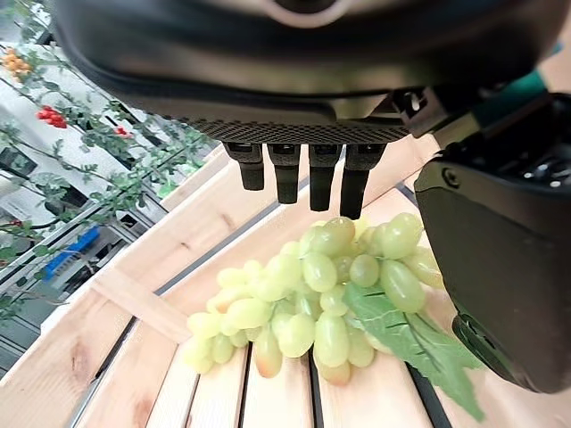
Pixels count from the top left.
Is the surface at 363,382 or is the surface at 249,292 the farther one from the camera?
the surface at 249,292

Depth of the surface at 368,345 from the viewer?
approx. 175 millimetres

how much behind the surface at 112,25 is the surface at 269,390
approx. 167 millimetres

